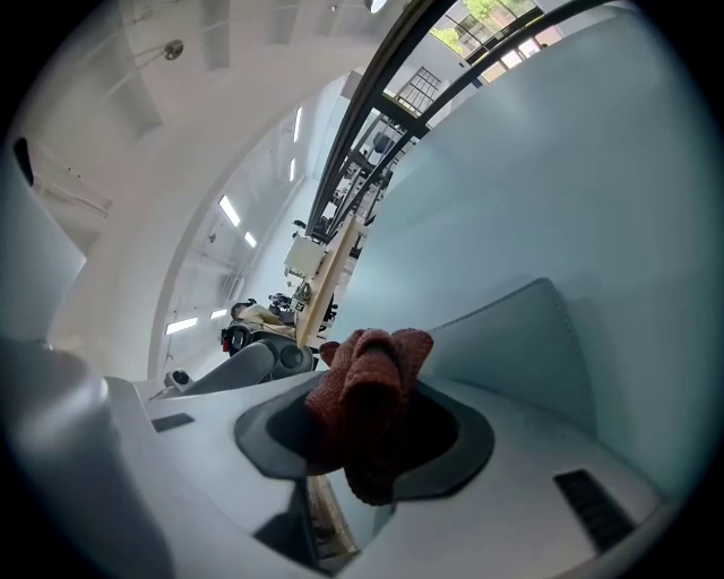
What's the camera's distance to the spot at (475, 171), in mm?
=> Around 169mm.
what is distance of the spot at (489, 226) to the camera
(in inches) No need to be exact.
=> Depth: 5in.
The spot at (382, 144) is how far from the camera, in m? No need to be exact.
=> 2.59m or so.
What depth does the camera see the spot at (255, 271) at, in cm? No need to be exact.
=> Looks like 495cm.
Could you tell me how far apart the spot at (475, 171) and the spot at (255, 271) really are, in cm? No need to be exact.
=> Straight line: 603cm.
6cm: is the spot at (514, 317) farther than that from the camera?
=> Yes.
